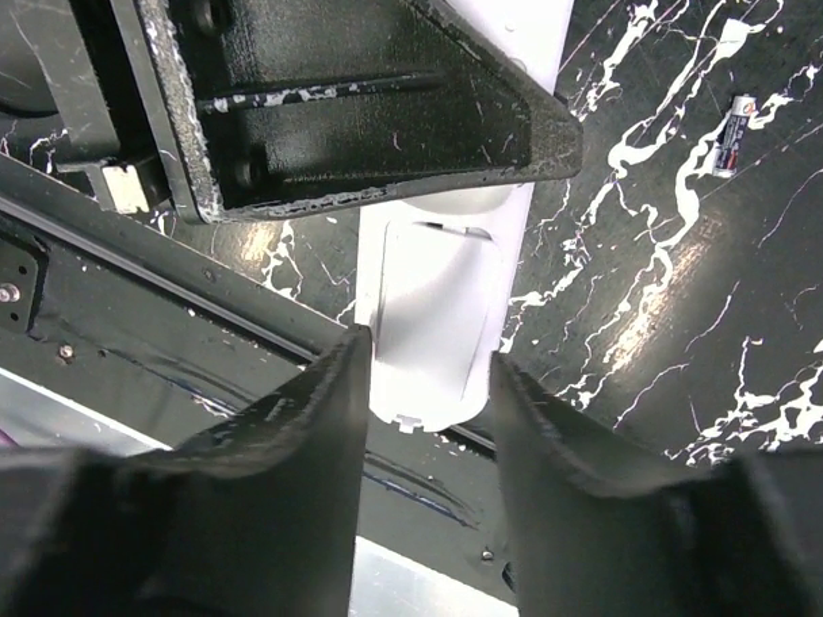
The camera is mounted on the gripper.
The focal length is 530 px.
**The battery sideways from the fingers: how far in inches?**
6.4 in to the right

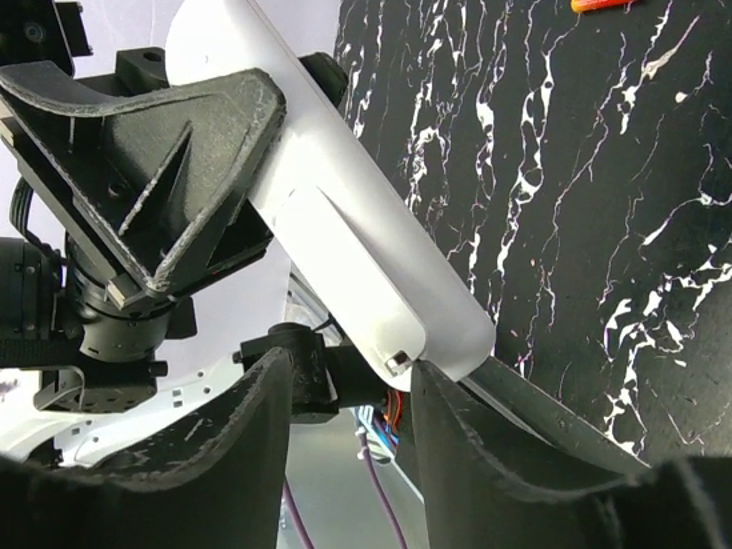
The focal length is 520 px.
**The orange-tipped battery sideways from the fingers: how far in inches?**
5.8 in to the right

